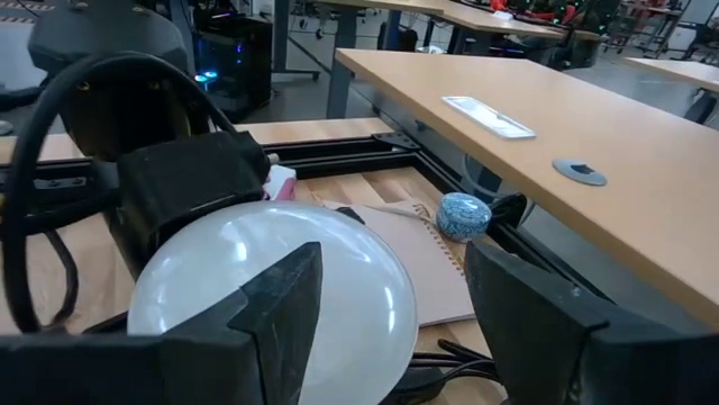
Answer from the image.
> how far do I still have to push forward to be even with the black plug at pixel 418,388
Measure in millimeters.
100 millimetres.
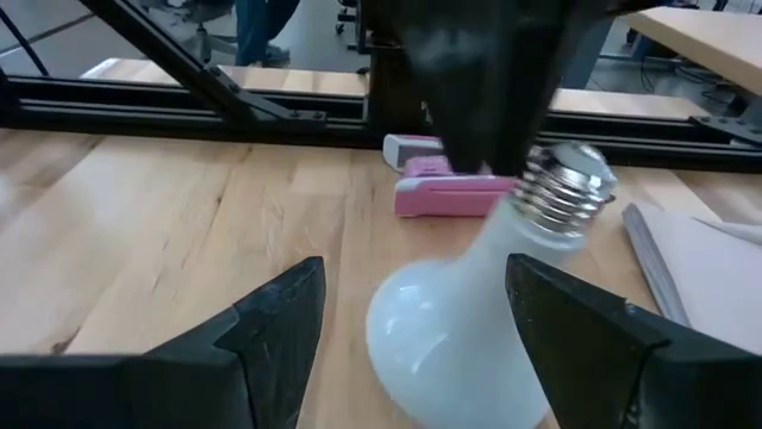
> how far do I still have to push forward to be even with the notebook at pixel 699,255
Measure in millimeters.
147 millimetres.
